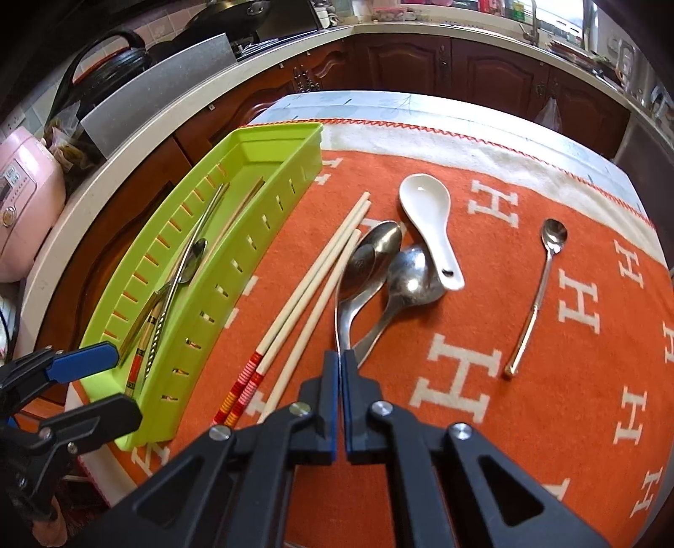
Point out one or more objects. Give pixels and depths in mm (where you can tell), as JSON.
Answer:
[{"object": "small teaspoon", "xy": [553, 236], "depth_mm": 151}, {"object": "pink rice cooker", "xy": [25, 203]}, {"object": "large steel spoon", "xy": [371, 257], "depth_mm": 150}, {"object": "green utensil tray", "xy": [269, 139], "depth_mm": 233}, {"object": "white ceramic spoon", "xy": [425, 203], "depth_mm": 181}]

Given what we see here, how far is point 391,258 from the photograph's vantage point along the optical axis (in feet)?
0.51

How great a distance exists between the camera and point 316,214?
206 mm

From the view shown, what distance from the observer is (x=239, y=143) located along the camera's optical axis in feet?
0.81

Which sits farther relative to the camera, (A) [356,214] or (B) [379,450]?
(A) [356,214]

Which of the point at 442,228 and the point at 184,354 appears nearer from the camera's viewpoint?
the point at 184,354

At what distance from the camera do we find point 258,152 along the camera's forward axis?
253 mm

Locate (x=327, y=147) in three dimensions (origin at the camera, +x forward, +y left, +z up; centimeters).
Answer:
(25.4, 1.1, 15.9)

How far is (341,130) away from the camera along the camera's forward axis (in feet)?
0.88

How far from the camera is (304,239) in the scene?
0.20 metres

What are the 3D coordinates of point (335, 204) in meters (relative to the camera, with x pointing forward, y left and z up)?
(0.207, 0.002, 0.072)

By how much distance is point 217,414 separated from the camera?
13.8cm

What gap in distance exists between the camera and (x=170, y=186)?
341 millimetres

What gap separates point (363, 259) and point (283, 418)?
101 millimetres

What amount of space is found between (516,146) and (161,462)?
1.553ft

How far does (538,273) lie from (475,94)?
0.93 metres

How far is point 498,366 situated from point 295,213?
0.19 meters

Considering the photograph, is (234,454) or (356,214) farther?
(356,214)
